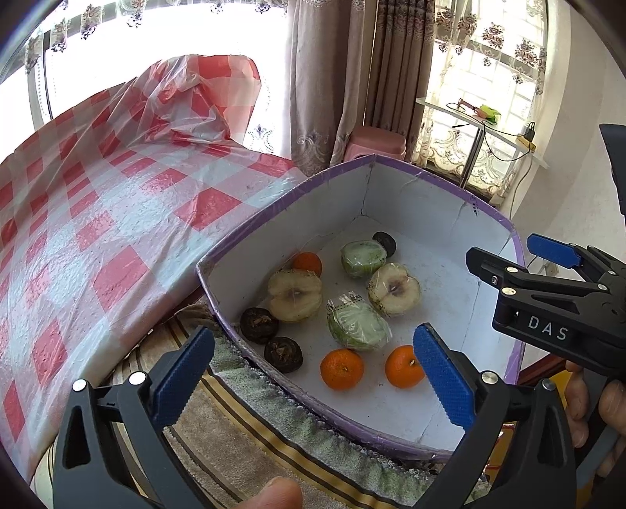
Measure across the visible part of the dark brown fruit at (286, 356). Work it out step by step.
Actual span ≈ 3.9 cm
Endpoints: (269, 339), (298, 368)
Apparent span = √((298 − 269)² + (368 − 339)²) = 41 px
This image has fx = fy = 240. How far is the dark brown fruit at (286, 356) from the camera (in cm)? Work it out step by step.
Distance = focal length × actual span ÷ apparent span = 240 × 3.9 ÷ 41 = 22.8 cm
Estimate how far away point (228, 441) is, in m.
0.091
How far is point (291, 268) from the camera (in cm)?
29.5
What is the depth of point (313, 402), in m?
0.109
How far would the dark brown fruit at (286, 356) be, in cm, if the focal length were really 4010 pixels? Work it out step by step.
Distance = focal length × actual span ÷ apparent span = 4010 × 3.9 ÷ 41 = 381.4 cm
